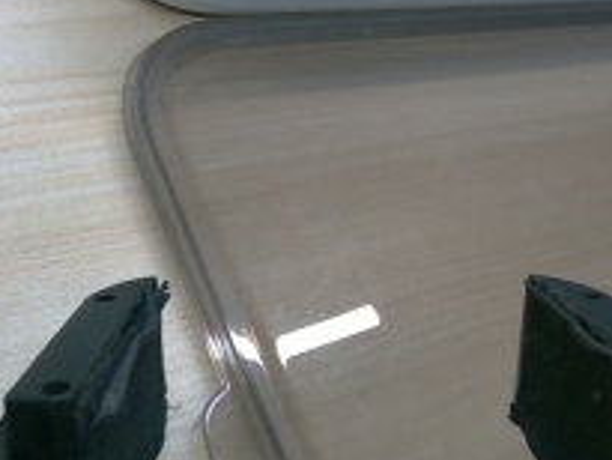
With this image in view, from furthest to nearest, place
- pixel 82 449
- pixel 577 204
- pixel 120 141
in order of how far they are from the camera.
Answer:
pixel 577 204 > pixel 120 141 > pixel 82 449

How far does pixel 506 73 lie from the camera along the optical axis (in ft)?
0.75

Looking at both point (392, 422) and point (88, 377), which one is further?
point (392, 422)

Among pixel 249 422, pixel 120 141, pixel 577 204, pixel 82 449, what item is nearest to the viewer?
pixel 82 449

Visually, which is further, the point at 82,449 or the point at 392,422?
the point at 392,422

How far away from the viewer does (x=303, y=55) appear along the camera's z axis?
19.6cm

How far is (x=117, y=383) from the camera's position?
7.6cm

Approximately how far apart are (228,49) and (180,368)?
0.317 ft

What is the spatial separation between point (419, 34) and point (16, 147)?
136mm

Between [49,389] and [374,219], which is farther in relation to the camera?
[374,219]

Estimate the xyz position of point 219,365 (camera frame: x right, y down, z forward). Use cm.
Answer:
(-1.8, 2.9, 13.4)

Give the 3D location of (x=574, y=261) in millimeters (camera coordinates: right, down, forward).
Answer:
(78, 9, 189)

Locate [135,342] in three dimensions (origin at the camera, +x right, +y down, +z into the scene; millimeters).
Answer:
(-23, 15, 85)

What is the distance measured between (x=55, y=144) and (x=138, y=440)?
0.09 meters

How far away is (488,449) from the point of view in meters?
0.14

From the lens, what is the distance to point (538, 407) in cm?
9.2

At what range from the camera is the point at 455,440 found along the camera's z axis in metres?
0.14

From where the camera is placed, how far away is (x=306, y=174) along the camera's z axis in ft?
0.56

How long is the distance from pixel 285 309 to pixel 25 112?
76mm

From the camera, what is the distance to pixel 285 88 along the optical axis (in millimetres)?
186

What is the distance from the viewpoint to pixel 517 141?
21.0cm

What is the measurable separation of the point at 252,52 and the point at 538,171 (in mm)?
95

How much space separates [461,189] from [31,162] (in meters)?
0.12
